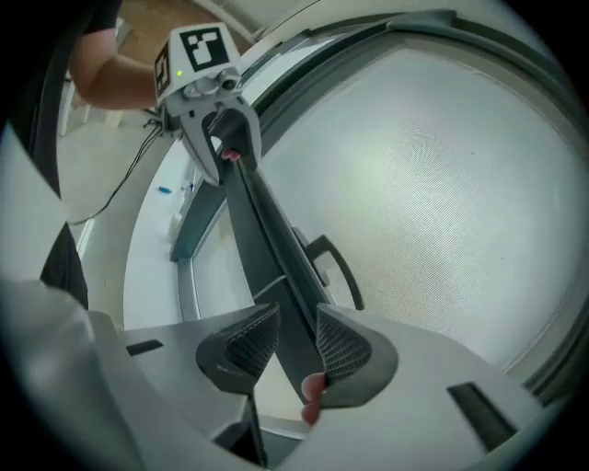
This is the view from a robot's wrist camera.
what is distance of the spot at (198,219) to the camera
Use a full sentence. The picture puts the spot at (198,219) at a depth of 544 millimeters.
distance from camera to the bar at (267,239)? Use a full sentence. The bar at (267,239) appears at a camera distance of 226 millimeters.
what depth is the spot at (365,300) at
Use a full sentence. Measured from the camera, the spot at (365,300) is 200 millimeters away.
